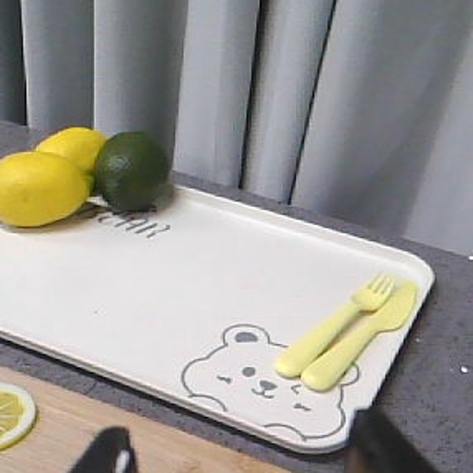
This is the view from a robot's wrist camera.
Question: If the camera panned right, would the lime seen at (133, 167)'s distance from the centre of the view grow?
Answer: yes

Question: If the lime were knocked straight sideways toward the farther of the photo's left and right edges, which edge would it head for, left or right?
Answer: right

